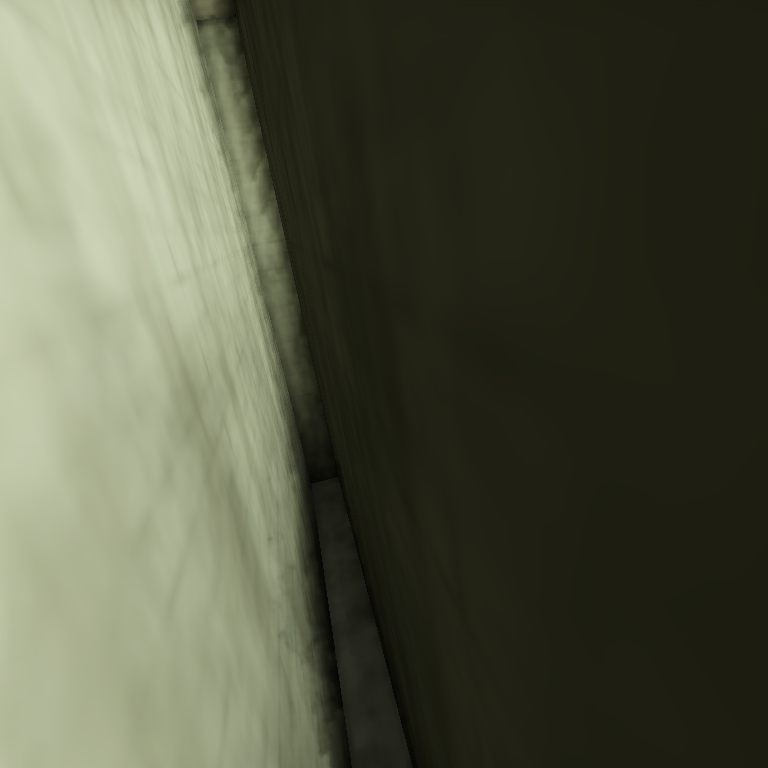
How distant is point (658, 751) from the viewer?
0.087m

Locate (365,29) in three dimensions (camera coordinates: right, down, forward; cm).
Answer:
(-0.7, -13.4, 16.8)

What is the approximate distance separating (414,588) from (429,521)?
0.557 feet

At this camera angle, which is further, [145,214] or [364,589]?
[364,589]

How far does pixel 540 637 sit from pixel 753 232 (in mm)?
126

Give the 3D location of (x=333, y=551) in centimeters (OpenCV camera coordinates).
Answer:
(-28.9, 95.8, 253.2)

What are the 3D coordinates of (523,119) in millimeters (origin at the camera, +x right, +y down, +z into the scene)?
(26, -50, 84)

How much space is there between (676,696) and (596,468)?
41mm

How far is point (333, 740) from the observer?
1197 mm

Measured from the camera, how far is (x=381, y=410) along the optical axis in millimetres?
349

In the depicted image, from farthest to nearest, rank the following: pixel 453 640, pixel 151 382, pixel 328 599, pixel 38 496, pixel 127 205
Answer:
1. pixel 328 599
2. pixel 127 205
3. pixel 151 382
4. pixel 453 640
5. pixel 38 496

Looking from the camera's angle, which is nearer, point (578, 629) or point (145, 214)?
point (578, 629)

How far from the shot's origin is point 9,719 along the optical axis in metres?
0.183

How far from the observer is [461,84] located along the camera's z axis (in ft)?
0.342

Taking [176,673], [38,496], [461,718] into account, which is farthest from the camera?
[176,673]

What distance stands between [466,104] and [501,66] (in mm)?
18

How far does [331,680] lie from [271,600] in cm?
94.7

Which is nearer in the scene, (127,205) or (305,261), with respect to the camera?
(127,205)

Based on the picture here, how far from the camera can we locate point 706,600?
0.217ft

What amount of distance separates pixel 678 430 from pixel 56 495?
11.67 inches

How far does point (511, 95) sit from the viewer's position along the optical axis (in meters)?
0.086

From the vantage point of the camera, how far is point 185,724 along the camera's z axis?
342 mm

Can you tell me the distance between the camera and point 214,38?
230.0 cm
